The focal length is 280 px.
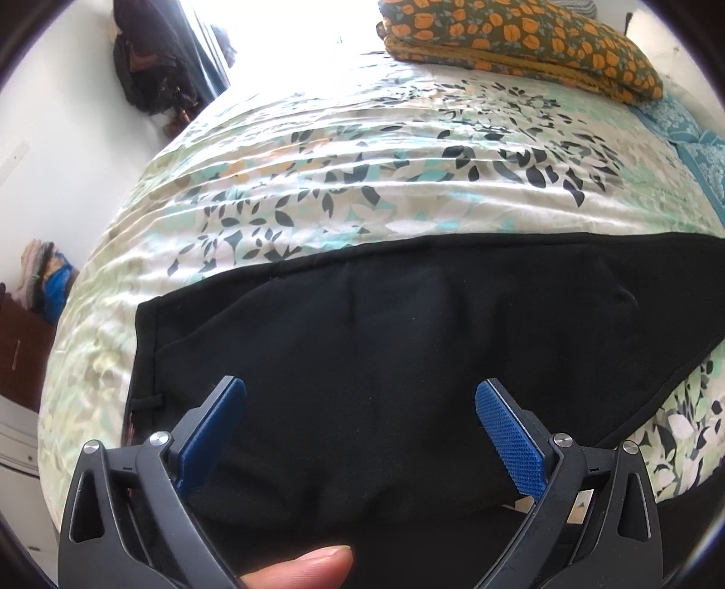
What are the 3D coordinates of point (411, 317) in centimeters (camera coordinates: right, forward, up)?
(3.6, 18.9, -1.2)

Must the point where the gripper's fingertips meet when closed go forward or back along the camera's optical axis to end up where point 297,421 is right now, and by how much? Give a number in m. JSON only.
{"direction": "forward", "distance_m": 0.021}

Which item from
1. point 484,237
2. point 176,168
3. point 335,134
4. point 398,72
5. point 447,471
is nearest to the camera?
point 447,471

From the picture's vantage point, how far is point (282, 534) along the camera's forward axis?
0.12 m

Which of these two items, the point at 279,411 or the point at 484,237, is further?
the point at 484,237

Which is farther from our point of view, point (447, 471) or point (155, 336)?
point (155, 336)

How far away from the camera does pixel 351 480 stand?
4.81 inches

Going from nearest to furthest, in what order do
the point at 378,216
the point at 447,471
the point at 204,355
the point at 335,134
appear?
1. the point at 447,471
2. the point at 204,355
3. the point at 378,216
4. the point at 335,134

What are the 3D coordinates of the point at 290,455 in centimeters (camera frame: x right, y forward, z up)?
(-3.9, 13.8, -8.8)

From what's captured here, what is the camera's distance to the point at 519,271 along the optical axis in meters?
0.20

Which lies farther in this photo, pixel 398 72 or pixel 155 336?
pixel 398 72

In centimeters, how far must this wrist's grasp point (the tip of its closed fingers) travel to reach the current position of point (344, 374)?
4.1

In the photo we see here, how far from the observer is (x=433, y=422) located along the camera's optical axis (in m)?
0.14

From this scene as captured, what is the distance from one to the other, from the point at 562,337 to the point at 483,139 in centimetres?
29.4

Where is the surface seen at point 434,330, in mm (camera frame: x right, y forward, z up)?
(51, 182, -20)

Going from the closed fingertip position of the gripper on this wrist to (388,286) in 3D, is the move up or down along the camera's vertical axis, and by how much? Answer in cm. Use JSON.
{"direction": "up", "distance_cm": 4.5}

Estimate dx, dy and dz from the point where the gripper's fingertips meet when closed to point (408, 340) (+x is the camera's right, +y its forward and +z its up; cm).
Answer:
(3.3, 5.0, 0.8)

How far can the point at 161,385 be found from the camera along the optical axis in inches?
7.24

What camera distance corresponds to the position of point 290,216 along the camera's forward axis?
0.28 m

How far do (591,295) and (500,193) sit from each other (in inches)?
5.60

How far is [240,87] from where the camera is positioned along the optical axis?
71.3 centimetres

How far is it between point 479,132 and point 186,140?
664mm

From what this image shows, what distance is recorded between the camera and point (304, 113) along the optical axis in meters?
0.43

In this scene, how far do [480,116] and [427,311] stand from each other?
38.9 cm

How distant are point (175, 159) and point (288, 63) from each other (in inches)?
28.08

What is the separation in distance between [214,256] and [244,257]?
0.04 m

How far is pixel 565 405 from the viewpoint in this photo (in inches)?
5.33
